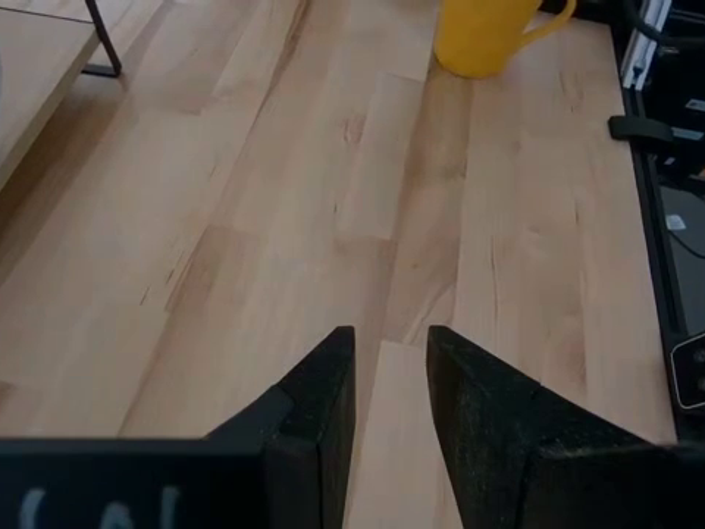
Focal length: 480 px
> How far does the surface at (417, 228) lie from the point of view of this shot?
36.2 centimeters
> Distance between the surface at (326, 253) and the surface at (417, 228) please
7.3 centimeters
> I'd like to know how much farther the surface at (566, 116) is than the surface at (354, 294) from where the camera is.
11.6 centimeters
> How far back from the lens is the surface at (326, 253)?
34.4 centimeters
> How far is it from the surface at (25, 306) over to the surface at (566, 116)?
46.4 centimeters
